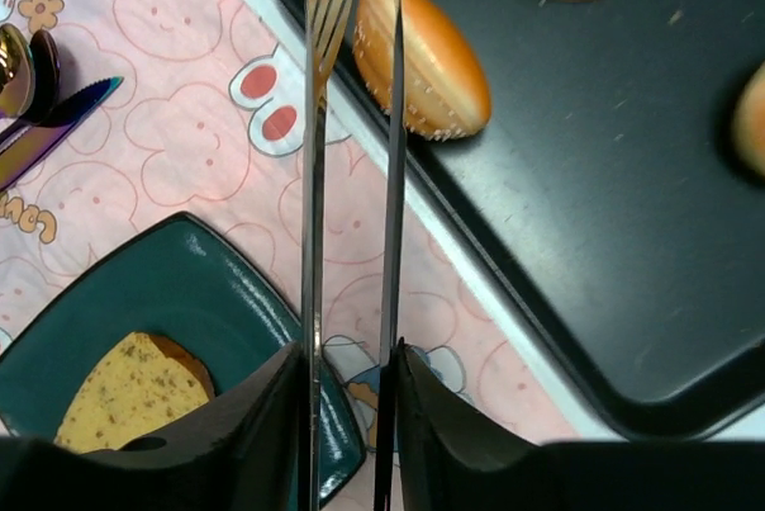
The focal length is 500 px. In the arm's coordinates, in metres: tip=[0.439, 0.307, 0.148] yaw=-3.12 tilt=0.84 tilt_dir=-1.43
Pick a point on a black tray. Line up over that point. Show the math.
Black tray: at (602, 195)
Where the gripper would land: (388, 317)
Error right in the picture ≈ 0.110 m
Error up in the picture ≈ 0.066 m
Picture right, in the arm's axes = (cos(yaw), sin(yaw)) = (cos(-3.12), sin(-3.12)) = (-1.000, -0.022)
Picture up, in the arm's axes = (-sin(yaw), cos(yaw)) = (0.022, -1.000)
Move = error right × picture right + error up × picture up = 0.110 × (-1.000, -0.022) + 0.066 × (0.022, -1.000) = (-0.109, -0.068) m
Goal = tip + move = (0.439, 0.307) + (-0.109, -0.068) = (0.330, 0.239) m
Distance to move = √((-0.109)² + (-0.068)²) = 0.128 m
Lined up before the move (within 0.02 m)? 0.128 ≥ 0.02, so no
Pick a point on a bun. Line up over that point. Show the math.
Bun: at (447, 85)
Where the gripper would land: (388, 317)
Error right in the picture ≈ 0.029 m
Error up in the picture ≈ 0.106 m
Picture right, in the arm's axes = (cos(yaw), sin(yaw)) = (cos(-3.12), sin(-3.12)) = (-1.000, -0.022)
Picture up, in the arm's axes = (-sin(yaw), cos(yaw)) = (0.022, -1.000)
Move = error right × picture right + error up × picture up = 0.029 × (-1.000, -0.022) + 0.106 × (0.022, -1.000) = (-0.027, -0.107) m
Goal = tip + move = (0.439, 0.307) + (-0.027, -0.107) = (0.412, 0.200) m
Distance to move = √((-0.027)² + (-0.107)²) = 0.110 m
Lined up before the move (within 0.02 m)? 0.110 ≥ 0.02, so no
